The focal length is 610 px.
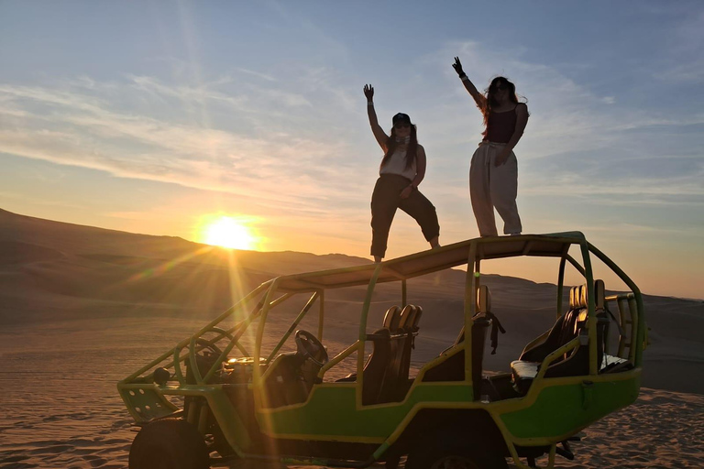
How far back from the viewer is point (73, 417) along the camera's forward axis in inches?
353

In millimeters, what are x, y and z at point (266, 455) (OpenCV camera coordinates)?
(-735, 1898, 5266)

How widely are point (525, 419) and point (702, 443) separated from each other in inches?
242

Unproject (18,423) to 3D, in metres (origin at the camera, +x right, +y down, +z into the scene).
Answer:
(-4.59, 2.61, 8.46)

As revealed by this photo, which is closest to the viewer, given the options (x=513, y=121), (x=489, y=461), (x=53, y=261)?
(x=489, y=461)

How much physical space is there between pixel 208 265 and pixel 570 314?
47.4m

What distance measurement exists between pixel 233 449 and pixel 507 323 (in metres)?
24.0

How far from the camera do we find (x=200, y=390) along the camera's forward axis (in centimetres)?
540

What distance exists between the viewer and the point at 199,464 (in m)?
5.30

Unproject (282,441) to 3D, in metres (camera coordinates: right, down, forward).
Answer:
(-0.60, 1.81, 5.34)

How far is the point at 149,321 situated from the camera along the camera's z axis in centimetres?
2422

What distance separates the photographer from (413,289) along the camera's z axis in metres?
53.5

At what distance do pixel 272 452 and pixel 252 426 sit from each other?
1.03 feet

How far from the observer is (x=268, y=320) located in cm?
2673

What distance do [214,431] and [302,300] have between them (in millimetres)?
30268

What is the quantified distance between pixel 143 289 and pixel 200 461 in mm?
30552

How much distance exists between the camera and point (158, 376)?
5.80 m

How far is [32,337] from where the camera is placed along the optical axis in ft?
66.2

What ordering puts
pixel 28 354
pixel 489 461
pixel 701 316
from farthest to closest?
pixel 701 316 > pixel 28 354 > pixel 489 461

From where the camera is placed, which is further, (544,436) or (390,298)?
(390,298)

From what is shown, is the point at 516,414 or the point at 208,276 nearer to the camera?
the point at 516,414

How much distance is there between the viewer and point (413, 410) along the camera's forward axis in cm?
450

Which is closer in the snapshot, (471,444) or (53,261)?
(471,444)
